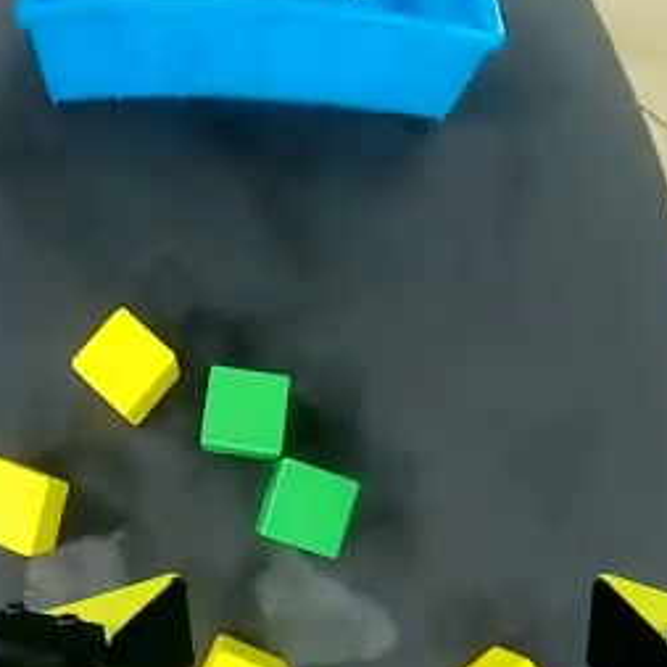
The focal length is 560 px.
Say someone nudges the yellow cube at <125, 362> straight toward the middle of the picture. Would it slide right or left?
Right.
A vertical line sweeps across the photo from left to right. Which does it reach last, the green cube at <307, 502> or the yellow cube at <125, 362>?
The green cube.
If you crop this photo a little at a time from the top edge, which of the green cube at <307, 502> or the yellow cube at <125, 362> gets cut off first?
The yellow cube.
